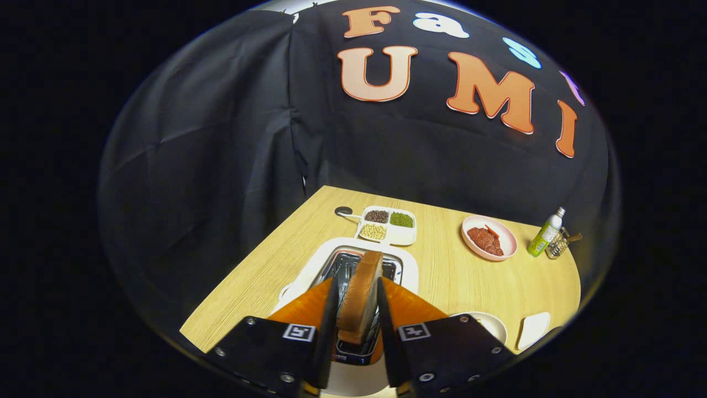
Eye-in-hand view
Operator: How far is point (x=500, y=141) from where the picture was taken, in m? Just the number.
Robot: 0.462
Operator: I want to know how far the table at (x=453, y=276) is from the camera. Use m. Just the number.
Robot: 0.346
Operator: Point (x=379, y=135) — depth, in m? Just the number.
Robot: 0.673
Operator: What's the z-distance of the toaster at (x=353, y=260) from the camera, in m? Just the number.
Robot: 0.202
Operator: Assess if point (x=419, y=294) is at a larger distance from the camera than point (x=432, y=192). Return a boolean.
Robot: false
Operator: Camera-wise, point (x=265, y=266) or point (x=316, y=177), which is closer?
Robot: point (x=265, y=266)
